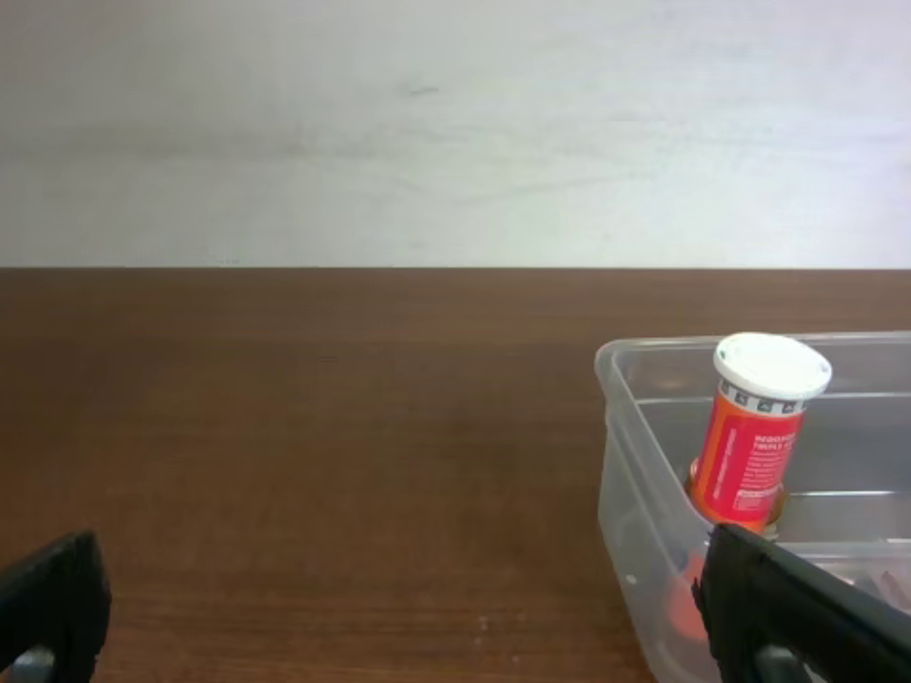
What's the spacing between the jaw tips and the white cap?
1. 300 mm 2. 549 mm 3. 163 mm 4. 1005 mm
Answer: 3
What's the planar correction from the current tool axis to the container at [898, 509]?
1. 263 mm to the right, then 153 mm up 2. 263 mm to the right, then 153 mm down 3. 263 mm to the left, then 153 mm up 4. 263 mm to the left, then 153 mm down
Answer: 2
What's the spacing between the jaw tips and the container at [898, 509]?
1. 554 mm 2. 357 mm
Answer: 2
